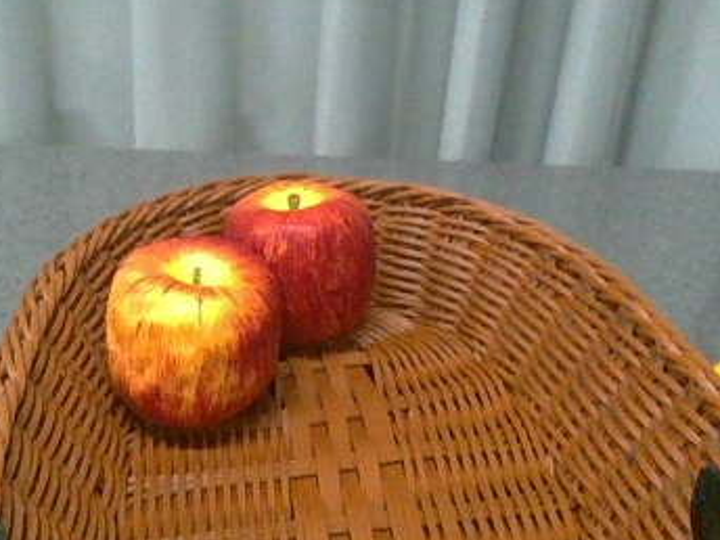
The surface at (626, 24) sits 64.5 cm from the camera.
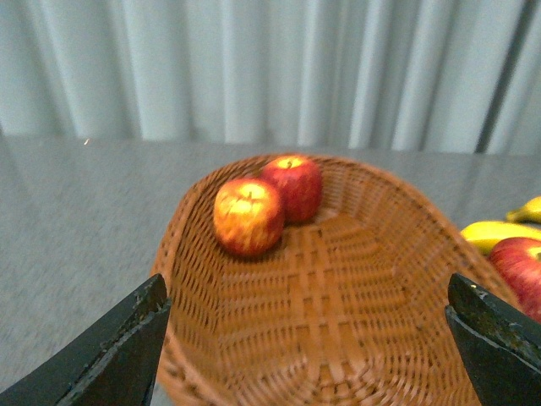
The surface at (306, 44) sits 56.7 cm from the camera.
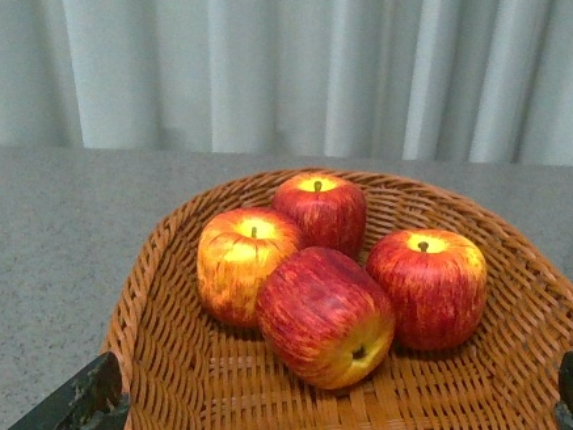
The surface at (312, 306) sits 25.6 cm from the camera.
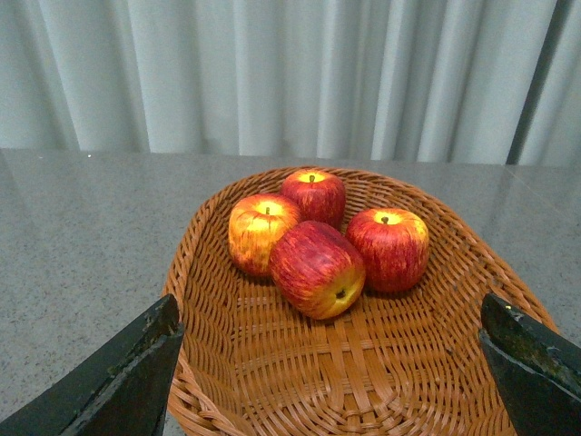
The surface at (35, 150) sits 66.8 cm from the camera.
